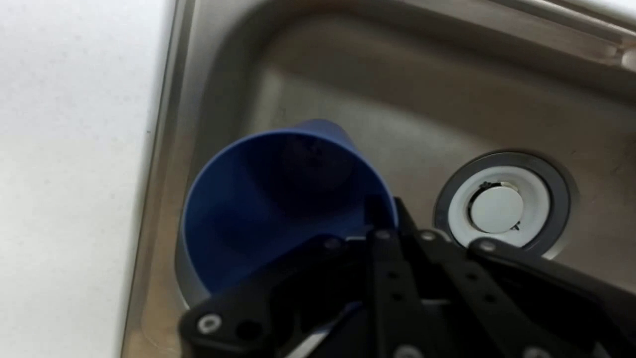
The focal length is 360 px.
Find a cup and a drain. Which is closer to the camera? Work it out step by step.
Cup: at (239, 204), depth ≈ 19.7 cm
Drain: at (497, 209), depth ≈ 54.4 cm
Comparison: 19.7 < 54.4
Answer: cup
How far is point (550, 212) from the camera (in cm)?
53.8
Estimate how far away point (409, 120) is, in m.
0.47
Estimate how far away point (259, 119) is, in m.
0.46
